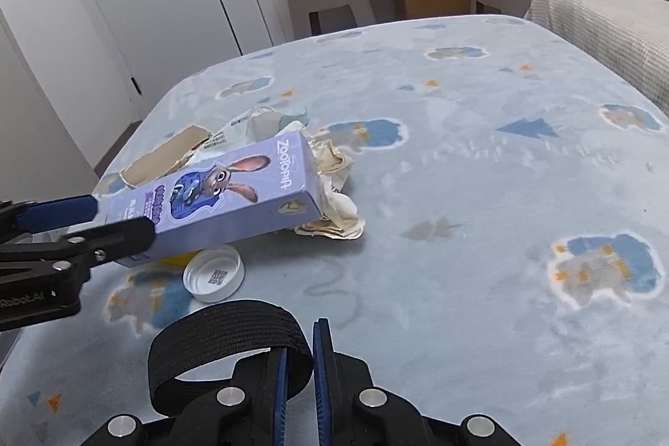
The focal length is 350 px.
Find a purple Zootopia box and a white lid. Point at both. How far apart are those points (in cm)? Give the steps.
Purple Zootopia box: at (264, 187), depth ≈ 18.0 cm
White lid: at (213, 274), depth ≈ 22.5 cm
Offset across the image ≈ 6.3 cm
Depth offset = 22.5 − 18.0 = 4.5 cm
Straight-line distance = √(offset across the image² + depth offset²) = √(6.3² + 4.5²) = 7.7 cm
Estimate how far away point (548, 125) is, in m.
0.24
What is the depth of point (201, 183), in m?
0.20
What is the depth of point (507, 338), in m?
0.14
